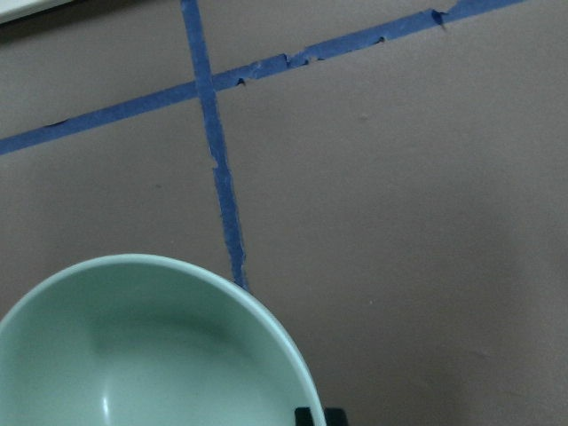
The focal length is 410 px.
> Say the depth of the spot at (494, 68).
~20.1 cm
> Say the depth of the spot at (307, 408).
~15.9 cm
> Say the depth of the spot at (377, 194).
~20.6 cm
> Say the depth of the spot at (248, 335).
~18.0 cm
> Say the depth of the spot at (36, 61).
~25.4 cm
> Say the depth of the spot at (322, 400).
~20.0 cm
